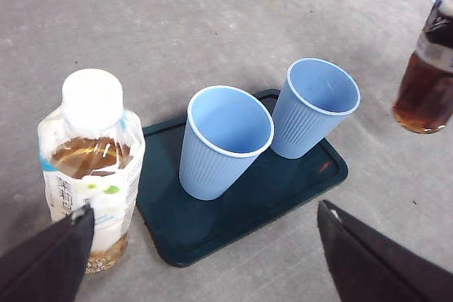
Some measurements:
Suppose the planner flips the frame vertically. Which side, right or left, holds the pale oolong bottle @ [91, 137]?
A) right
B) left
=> B
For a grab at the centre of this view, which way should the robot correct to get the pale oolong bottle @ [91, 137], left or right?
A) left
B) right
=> A
